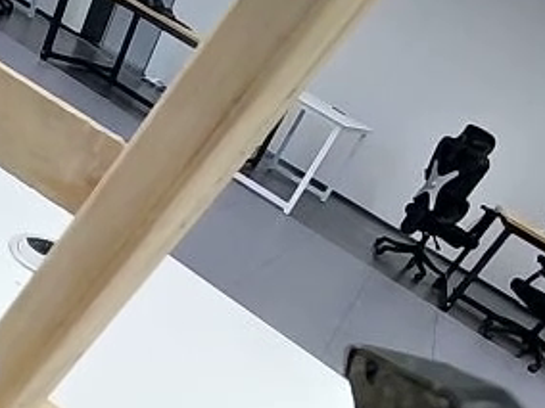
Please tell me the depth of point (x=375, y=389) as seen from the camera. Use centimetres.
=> Approximately 8.9 cm.
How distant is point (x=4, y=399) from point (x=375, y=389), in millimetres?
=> About 122 mm.
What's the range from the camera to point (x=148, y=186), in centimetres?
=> I'd say 14.0 cm.
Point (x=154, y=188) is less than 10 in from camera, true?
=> Yep.
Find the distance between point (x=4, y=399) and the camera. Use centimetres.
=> Looks like 15.9 cm.
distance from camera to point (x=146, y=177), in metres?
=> 0.140 m or so.
